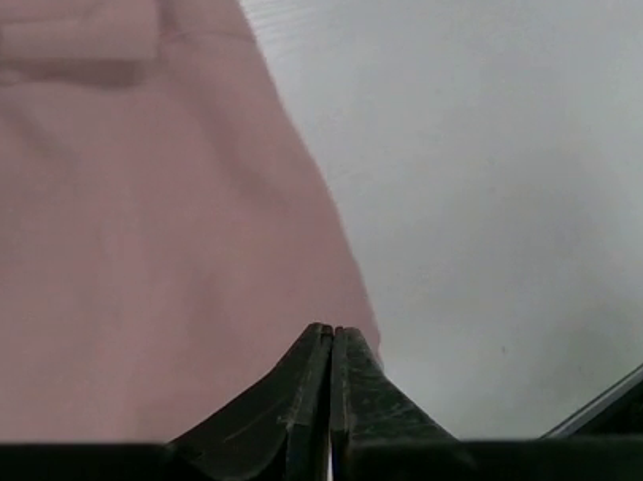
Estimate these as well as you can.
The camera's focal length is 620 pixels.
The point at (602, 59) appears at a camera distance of 46.7 cm.
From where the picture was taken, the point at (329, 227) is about 34.8 cm away.
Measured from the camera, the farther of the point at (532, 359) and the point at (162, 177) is the point at (532, 359).
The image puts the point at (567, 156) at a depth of 45.0 cm.
